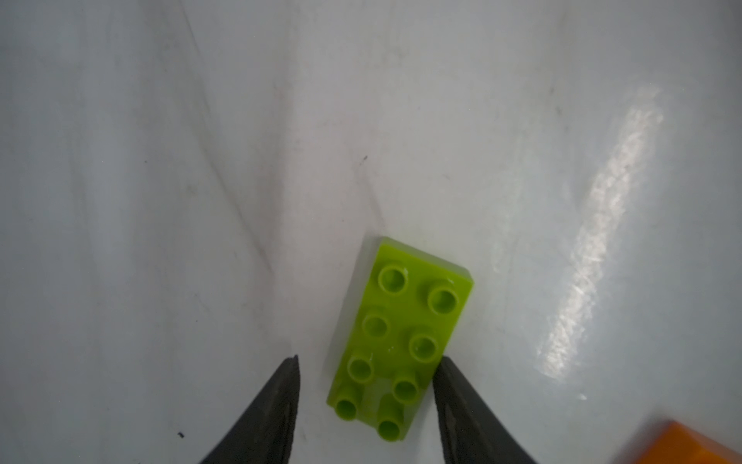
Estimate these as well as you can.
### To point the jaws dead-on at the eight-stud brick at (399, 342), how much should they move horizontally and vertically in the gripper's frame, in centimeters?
right by 1.0 cm, up by 1.8 cm

